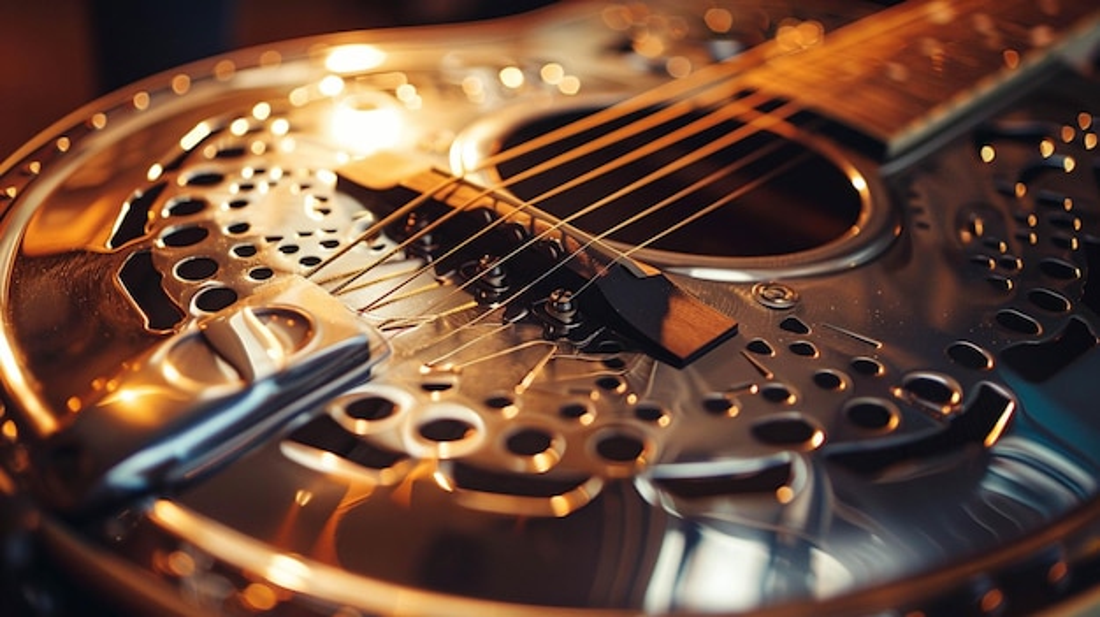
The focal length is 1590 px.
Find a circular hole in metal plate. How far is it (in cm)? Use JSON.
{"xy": [788, 431], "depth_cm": 33.1}
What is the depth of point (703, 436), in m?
0.33
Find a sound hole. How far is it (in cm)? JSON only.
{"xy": [730, 229], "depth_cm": 43.8}
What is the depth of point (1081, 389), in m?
0.34
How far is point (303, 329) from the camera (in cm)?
33.2
